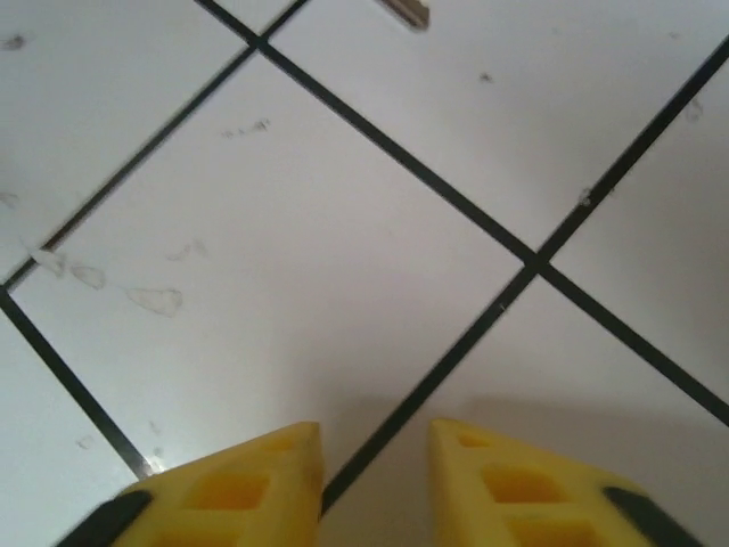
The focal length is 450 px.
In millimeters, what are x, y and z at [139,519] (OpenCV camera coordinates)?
(-30, 32, 59)

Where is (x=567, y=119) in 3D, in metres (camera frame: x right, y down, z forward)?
(0.052, -0.041, 0.114)

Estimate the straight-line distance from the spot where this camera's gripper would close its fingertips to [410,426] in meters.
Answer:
0.013

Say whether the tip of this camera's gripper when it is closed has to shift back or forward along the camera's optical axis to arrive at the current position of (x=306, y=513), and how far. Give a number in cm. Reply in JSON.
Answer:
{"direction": "back", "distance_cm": 1.7}

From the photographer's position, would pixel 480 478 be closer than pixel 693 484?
Yes

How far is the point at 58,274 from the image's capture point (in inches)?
4.74

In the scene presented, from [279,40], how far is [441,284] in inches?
3.34

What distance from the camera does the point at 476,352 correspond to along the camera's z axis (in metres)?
0.104

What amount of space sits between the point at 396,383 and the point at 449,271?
29 millimetres

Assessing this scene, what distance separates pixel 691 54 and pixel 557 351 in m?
0.085

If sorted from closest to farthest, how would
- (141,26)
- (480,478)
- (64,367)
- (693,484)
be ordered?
(480,478), (693,484), (64,367), (141,26)

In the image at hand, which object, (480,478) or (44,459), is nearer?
(480,478)

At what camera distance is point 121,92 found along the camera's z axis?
0.131 m

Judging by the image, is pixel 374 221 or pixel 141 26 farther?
pixel 141 26

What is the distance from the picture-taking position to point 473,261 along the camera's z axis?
4.29 inches

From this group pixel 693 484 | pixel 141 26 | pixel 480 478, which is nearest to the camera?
pixel 480 478

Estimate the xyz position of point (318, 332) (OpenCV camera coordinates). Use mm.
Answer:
(-11, 13, 109)

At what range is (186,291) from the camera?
0.115 m

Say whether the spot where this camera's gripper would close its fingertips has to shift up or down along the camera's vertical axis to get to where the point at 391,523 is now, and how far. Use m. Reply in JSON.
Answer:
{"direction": "down", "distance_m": 0.019}

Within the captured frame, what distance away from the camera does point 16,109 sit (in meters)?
0.134

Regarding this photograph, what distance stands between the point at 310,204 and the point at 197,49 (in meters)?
0.062

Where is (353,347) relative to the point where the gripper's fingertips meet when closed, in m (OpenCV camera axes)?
(-0.005, -0.018, 0.015)

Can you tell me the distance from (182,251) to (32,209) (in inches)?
1.90

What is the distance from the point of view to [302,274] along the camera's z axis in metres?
0.113

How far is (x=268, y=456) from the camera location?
7.5cm

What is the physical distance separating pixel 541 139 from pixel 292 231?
6.8 centimetres

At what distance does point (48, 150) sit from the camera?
12.9 centimetres
